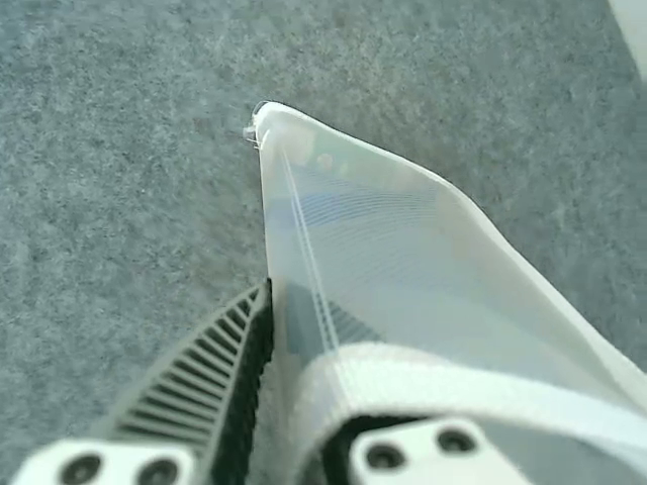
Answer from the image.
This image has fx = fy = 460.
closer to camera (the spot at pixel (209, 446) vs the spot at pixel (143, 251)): The spot at pixel (209, 446)
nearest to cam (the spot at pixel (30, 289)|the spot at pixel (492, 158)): The spot at pixel (30, 289)
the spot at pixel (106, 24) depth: 23.2 cm
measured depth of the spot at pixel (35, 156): 23.0 cm
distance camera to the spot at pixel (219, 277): 25.7 cm
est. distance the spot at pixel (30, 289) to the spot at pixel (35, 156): 6.8 cm
